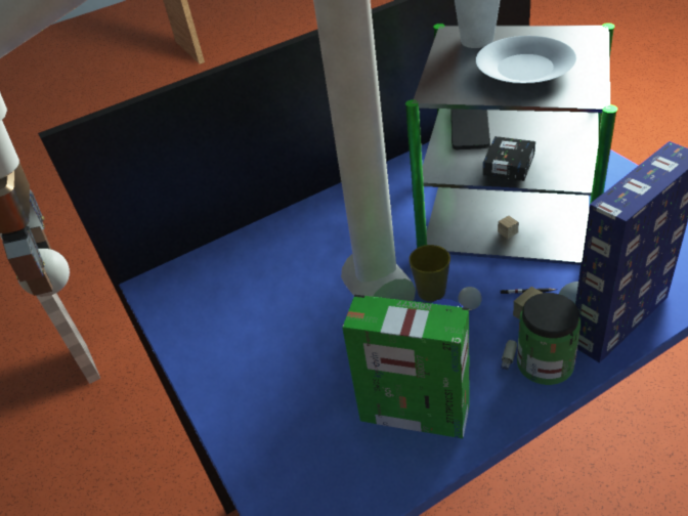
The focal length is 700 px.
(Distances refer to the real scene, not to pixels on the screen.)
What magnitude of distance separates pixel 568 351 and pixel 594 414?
3.824 feet

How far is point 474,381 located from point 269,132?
0.615m

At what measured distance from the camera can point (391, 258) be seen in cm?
104.6

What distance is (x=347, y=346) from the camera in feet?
3.097

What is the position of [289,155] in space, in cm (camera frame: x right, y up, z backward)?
(-11.0, 20.6, -140.6)

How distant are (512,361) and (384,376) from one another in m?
0.249

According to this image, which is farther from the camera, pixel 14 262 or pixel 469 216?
pixel 469 216

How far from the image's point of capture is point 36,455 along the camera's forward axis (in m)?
2.209

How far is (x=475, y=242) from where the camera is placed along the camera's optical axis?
131.2 centimetres

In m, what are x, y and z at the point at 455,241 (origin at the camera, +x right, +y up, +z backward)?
(0.210, 0.032, -1.321)

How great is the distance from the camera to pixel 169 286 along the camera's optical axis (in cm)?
134.3

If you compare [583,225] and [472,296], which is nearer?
[472,296]

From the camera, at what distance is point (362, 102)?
857 millimetres

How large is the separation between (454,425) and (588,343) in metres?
0.258

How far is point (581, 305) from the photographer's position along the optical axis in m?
1.046

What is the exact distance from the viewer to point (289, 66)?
129.5 centimetres

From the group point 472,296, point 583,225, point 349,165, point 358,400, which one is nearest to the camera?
point 349,165

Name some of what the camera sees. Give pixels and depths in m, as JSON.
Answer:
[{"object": "ball", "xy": [470, 298], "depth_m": 1.173}, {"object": "plug", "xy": [509, 354], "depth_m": 1.103}, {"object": "phone", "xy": [470, 129], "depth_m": 1.297}, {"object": "box", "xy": [509, 158], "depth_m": 1.183}]
